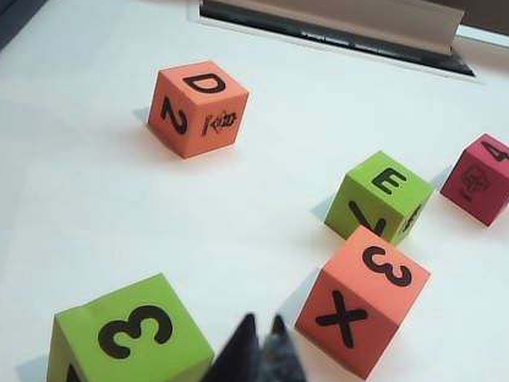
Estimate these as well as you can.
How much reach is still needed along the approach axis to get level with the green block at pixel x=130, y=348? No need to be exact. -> 9 centimetres
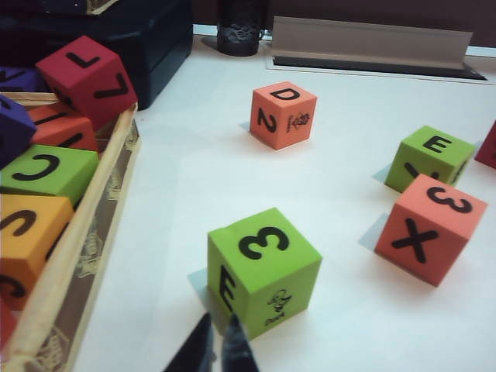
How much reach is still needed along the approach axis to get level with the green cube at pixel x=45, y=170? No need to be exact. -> 15 centimetres
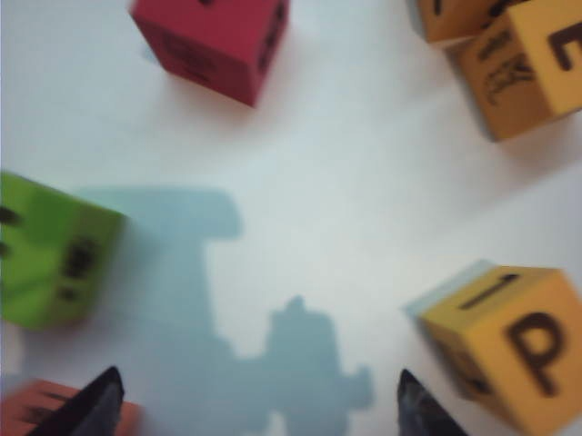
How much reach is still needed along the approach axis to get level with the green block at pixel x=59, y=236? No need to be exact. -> 7 centimetres
